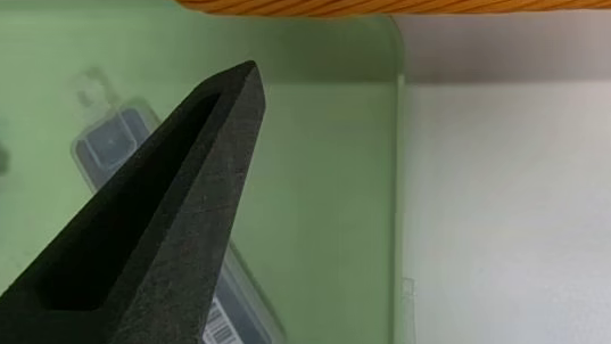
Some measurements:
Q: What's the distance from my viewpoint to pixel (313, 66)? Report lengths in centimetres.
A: Roughly 33.8 centimetres.
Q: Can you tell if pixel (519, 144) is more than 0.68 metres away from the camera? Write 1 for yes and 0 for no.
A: 0
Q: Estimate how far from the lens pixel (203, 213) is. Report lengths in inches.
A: Roughly 3.9 inches.
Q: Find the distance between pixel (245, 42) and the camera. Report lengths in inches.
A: Roughly 13.7 inches.
